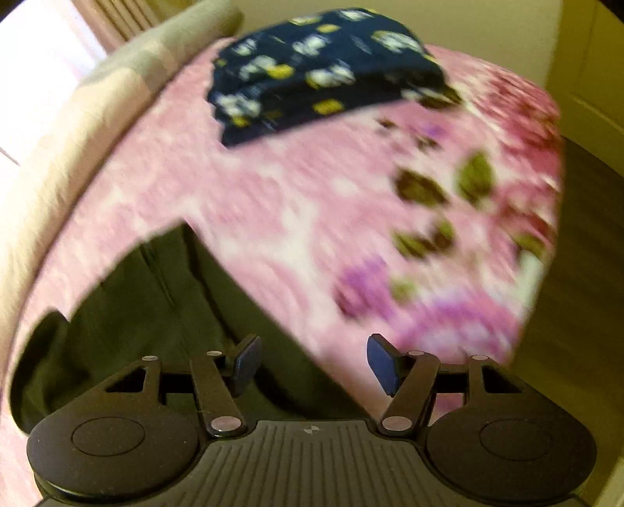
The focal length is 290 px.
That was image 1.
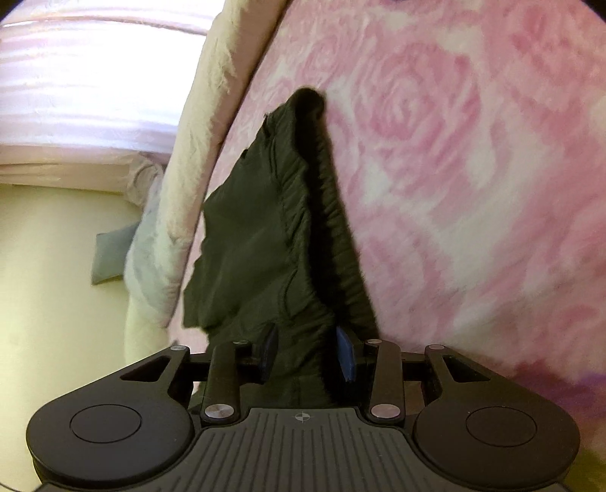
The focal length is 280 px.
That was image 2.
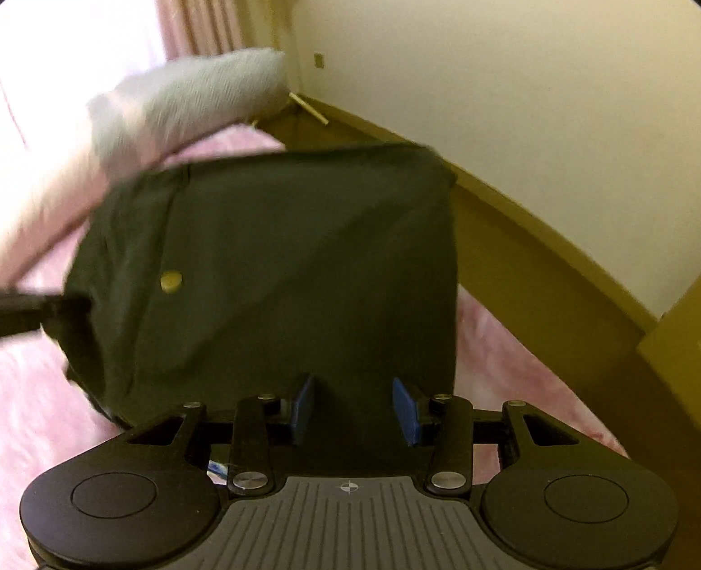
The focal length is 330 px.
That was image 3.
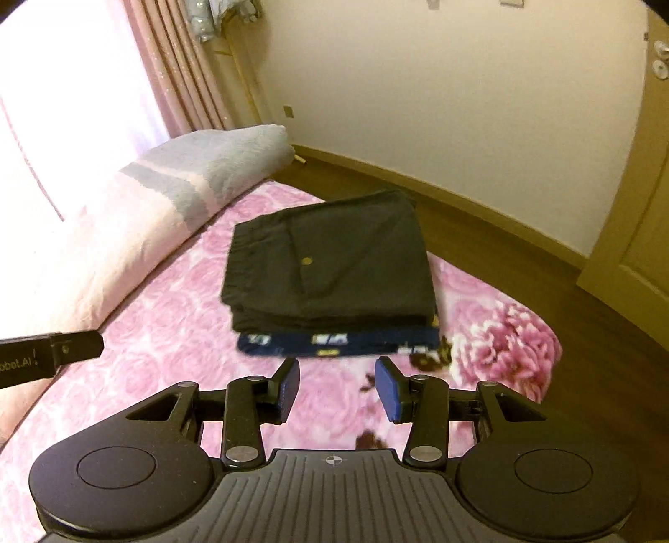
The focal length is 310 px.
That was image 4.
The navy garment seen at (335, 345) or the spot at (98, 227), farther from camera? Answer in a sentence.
Of the navy garment seen at (335, 345) and the spot at (98, 227), the more remote from the camera is the spot at (98, 227).
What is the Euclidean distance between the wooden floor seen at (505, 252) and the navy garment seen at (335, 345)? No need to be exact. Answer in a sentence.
The estimated distance from the navy garment seen at (335, 345) to the wooden floor seen at (505, 252) is 135 centimeters.
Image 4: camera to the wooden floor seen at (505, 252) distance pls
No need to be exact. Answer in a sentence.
The distance between the lens and the wooden floor seen at (505, 252) is 138 centimeters.
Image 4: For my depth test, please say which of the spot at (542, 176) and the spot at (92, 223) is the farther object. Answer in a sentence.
Of the spot at (542, 176) and the spot at (92, 223), the one with the larger depth is the spot at (542, 176).
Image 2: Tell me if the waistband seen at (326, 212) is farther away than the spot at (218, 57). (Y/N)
N.
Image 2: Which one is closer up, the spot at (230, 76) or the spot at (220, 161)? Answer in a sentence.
Between the spot at (230, 76) and the spot at (220, 161), the one more in the foreground is the spot at (230, 76).
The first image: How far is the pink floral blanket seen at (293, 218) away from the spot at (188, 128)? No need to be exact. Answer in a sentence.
The real-world distance between the pink floral blanket seen at (293, 218) and the spot at (188, 128) is approximately 30 centimeters.
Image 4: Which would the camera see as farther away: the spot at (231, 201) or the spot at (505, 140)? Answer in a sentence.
Of the spot at (231, 201) and the spot at (505, 140), the one farther from the camera is the spot at (505, 140).
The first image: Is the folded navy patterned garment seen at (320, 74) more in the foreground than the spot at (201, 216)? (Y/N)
Y.
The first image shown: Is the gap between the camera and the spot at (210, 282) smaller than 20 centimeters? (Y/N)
N.
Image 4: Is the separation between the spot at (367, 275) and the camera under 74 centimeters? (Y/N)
Y.
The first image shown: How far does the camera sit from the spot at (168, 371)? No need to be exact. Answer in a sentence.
The spot at (168, 371) has a depth from the camera of 8 centimeters.
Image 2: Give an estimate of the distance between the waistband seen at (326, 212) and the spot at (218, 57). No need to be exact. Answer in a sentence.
The estimated distance from the spot at (218, 57) to the waistband seen at (326, 212) is 49 centimeters.
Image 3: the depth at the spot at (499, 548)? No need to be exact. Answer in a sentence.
From the lens, the spot at (499, 548) is about 3 centimeters away.
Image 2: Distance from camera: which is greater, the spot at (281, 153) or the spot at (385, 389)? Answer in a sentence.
Comparing how far the spot at (281, 153) and the spot at (385, 389) are from the camera, the farther is the spot at (281, 153).
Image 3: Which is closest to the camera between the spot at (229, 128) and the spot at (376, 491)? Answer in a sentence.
Between the spot at (229, 128) and the spot at (376, 491), the one more in the foreground is the spot at (376, 491).
